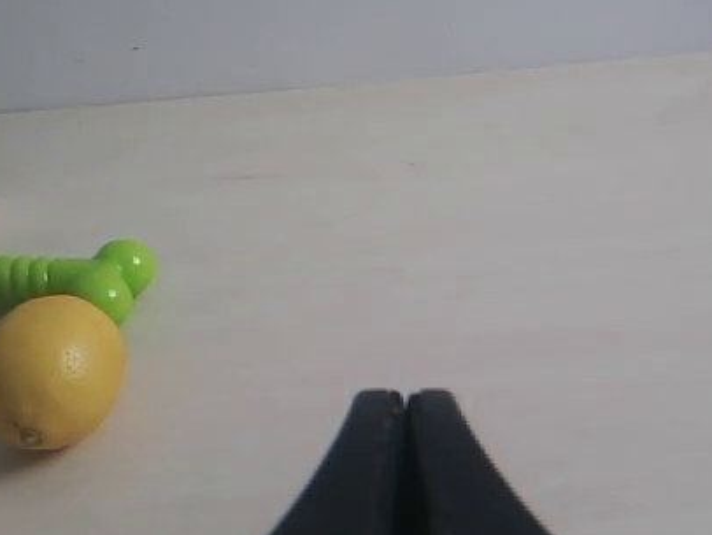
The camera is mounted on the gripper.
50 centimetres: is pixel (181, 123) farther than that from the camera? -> Yes.
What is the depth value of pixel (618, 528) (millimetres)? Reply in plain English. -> In camera coordinates, pixel (618, 528) has a depth of 326 millimetres.
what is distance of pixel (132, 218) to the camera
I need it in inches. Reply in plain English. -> Measured from the camera, pixel (132, 218) is 21.2 inches away.
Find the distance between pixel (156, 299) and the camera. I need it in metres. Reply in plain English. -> The distance from the camera to pixel (156, 299) is 0.468 metres.
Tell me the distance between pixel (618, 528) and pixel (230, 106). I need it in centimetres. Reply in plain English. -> distance from pixel (618, 528) to pixel (230, 106) is roughly 45.2 centimetres
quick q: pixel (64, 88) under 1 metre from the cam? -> Yes.
